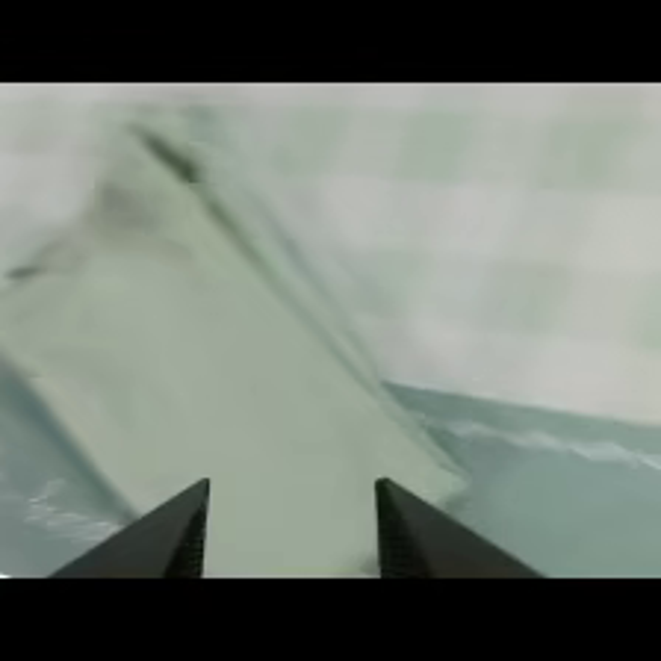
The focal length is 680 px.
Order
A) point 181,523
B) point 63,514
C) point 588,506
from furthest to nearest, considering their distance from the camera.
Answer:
point 63,514, point 588,506, point 181,523

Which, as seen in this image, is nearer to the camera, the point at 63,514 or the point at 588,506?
the point at 588,506

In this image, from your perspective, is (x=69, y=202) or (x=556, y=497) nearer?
(x=556, y=497)

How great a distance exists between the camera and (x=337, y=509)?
0.42m

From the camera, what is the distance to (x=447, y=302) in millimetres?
382

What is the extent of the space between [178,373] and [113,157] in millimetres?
168

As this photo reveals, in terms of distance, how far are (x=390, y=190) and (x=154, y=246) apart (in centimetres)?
17.0

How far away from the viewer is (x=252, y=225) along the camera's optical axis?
0.44 m

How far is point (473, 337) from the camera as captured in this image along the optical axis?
1.234ft

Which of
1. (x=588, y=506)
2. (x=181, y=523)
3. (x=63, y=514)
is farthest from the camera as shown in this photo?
(x=63, y=514)

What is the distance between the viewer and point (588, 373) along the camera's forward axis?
0.35 m

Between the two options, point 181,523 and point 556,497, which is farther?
point 556,497

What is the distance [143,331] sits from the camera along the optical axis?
1.525ft

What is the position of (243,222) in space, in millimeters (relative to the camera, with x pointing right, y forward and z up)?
(-29, 445, 95)

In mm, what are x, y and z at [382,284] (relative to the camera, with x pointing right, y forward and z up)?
(56, 399, 49)

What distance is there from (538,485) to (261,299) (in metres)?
0.20

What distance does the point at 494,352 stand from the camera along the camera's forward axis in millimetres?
371

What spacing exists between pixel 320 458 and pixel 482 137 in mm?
209

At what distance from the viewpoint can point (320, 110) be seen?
1.366ft

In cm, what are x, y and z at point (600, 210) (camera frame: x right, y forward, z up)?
(15.8, 34.1, 7.9)

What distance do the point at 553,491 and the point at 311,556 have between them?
150mm

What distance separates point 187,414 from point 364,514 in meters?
0.14

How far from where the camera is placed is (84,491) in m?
0.49
